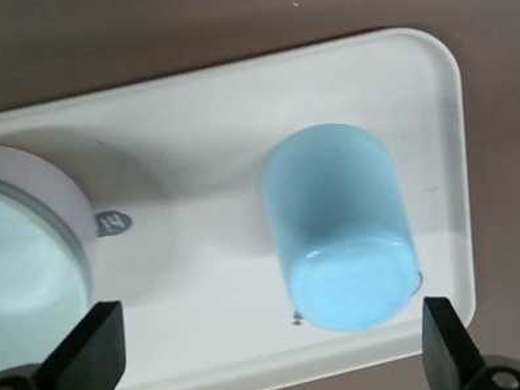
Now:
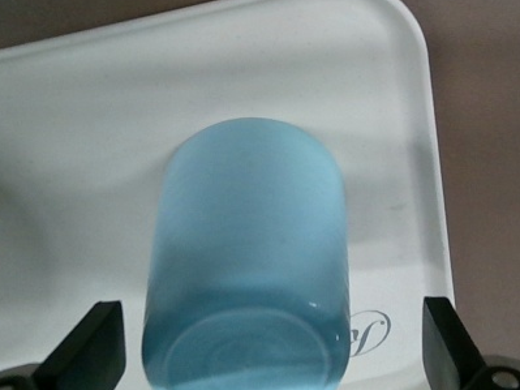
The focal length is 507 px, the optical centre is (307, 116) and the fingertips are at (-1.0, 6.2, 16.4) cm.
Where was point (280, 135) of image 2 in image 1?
[352, 135]
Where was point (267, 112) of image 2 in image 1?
[342, 120]
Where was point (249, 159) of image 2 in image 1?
[338, 153]
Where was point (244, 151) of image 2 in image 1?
[333, 148]
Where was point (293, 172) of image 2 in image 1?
[369, 162]
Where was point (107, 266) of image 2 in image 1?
[219, 233]
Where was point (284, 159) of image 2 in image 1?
[361, 153]
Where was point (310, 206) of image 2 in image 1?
[385, 184]
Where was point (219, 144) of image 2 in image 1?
[313, 143]
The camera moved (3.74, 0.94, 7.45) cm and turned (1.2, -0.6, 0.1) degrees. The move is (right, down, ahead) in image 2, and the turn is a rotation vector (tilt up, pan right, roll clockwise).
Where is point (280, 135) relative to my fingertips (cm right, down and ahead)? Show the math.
Same point in image 1: (352, 135)
Lens distortion: small
Without the rotation = (352, 135) rotated by (-1.2, 0.6, -0.1) degrees = (357, 146)
Disparity in x = 357 − 280 = 77 px
Pixels from centre = 357 − 307 = 50 px
Depth = (focal length × move right − pixels from centre × move ahead) / disparity = (507 × 3.74 − 50 × 7.45) / 77 = (1896.18 − 372.5) / 77 = 1523.68 / 77 = 19.8 cm
Right of the camera = (x − centre x) × depth / focal length = (280 − 307) × 19.8 / 507 = -1.1 cm
Down from the camera = (y − centre y) × depth / focal length = (135 − 116) × 19.8 / 507 = 0.7 cm
Offset = (right, down, depth) − fingertips = (-1.1, 0.7, 19.8) − (-1.0, 6.2, 16.4) = (-0.1, -5.5, 3.4) cm
Is that point where the fingertips would close? no
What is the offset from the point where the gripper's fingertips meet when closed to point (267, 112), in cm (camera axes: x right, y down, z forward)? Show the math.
Same point in image 1: (342, 120)
Lens distortion: small
Without the rotation = (342, 120) rotated by (-1.2, 0.6, -0.1) degrees = (347, 131)
Disparity in x = 347 − 267 = 80 px
Pixels from centre = 347 − 307 = 40 px
Depth = (focal length × move right − pixels from centre × move ahead) / disparity = (507 × 3.74 − 40 × 7.45) / 80 = (1896.18 − 298) / 80 = 1598.18 / 80 = 20.0 cm
Right of the camera = (x − centre x) × depth / focal length = (267 − 307) × 20.0 / 507 = -1.6 cm
Down from the camera = (y − centre y) × depth / focal length = (112 − 116) × 20.0 / 507 = -0.2 cm
Offset = (right, down, depth) − fingertips = (-1.6, -0.2, 20.0) − (-1.0, 6.2, 16.4) = (-0.6, -6.4, 3.6) cm
Is that point where the fingertips would close? no
